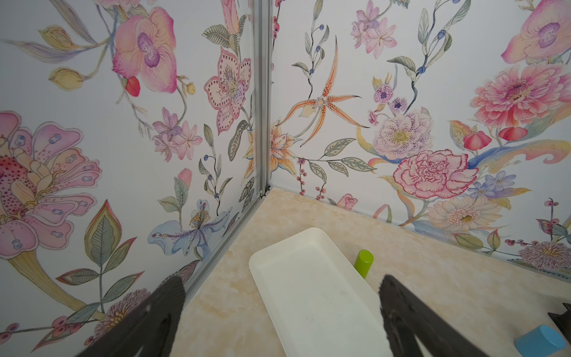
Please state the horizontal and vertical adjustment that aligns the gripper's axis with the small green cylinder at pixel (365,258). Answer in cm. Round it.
right: 17 and down: 23
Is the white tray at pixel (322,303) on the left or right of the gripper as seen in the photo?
right
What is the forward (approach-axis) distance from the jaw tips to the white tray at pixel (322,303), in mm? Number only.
176
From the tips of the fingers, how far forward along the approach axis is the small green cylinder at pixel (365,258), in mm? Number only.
224
